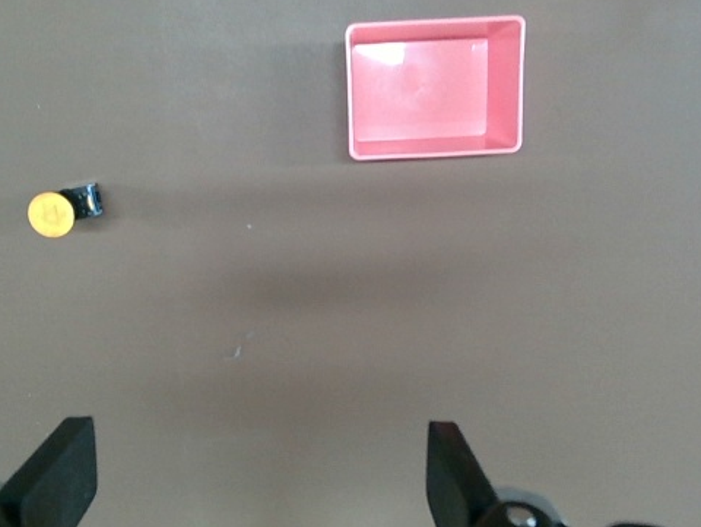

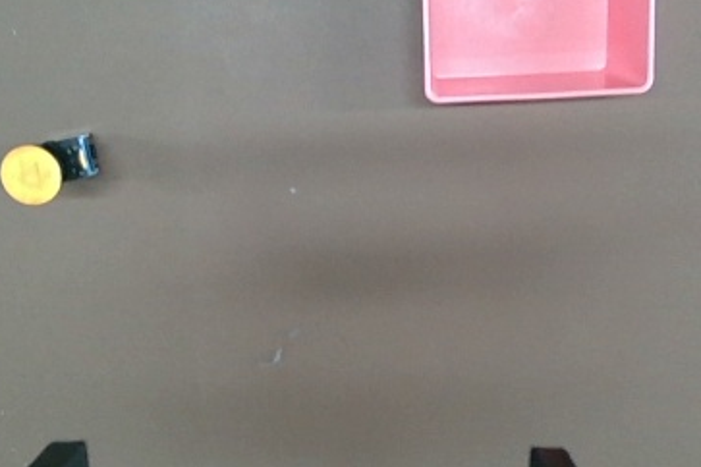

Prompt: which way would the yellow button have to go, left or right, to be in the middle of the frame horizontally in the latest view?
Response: right

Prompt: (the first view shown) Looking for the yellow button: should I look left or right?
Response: left

